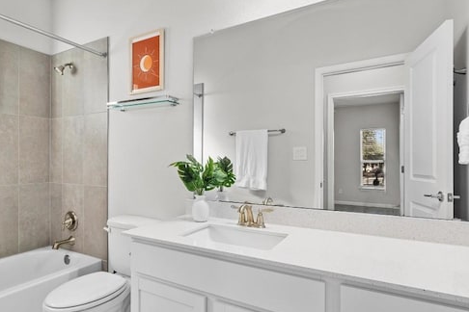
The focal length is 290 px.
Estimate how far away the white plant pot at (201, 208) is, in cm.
160.9
